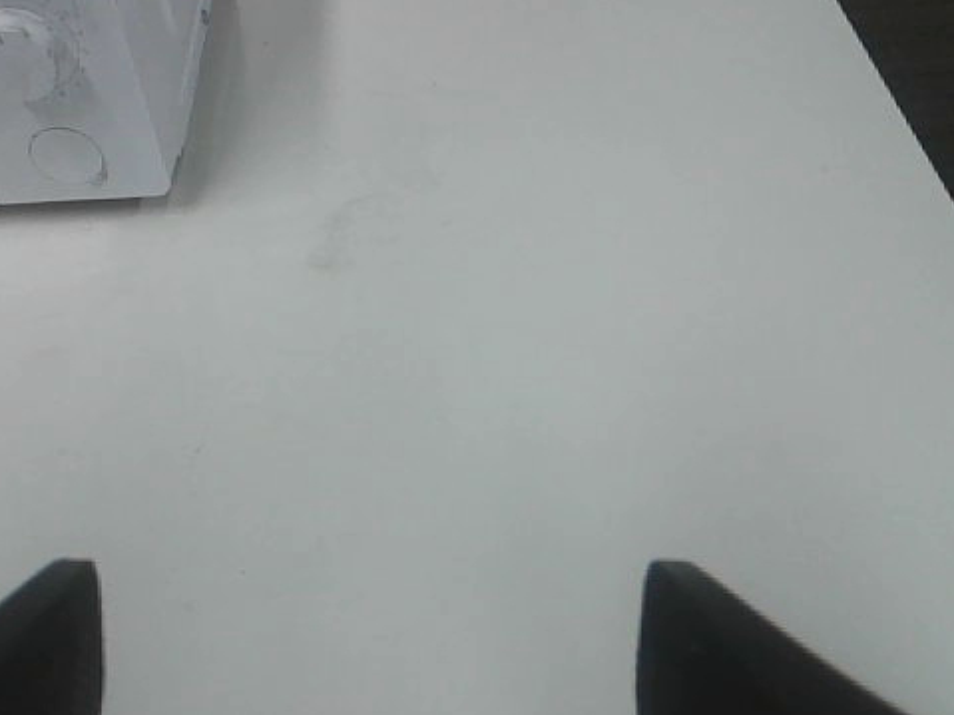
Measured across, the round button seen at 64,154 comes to 1.4 in.
